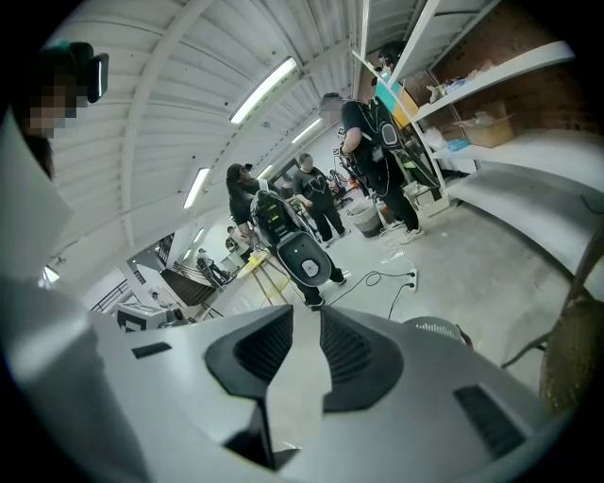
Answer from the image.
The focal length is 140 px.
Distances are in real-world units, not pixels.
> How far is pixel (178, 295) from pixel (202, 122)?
Around 574.6 cm.
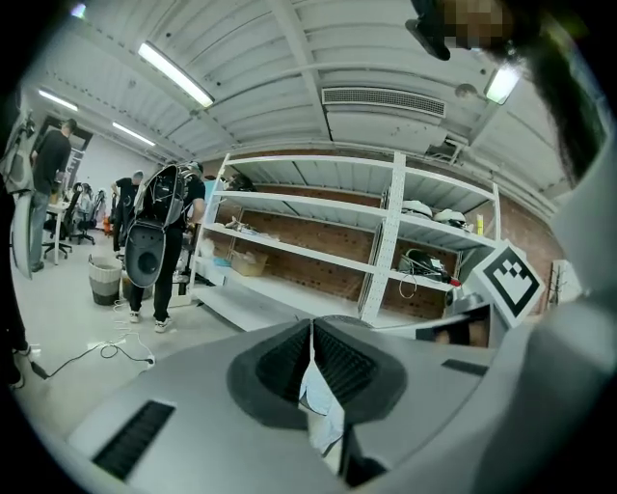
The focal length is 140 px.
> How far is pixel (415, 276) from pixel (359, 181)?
Around 109.6 cm.
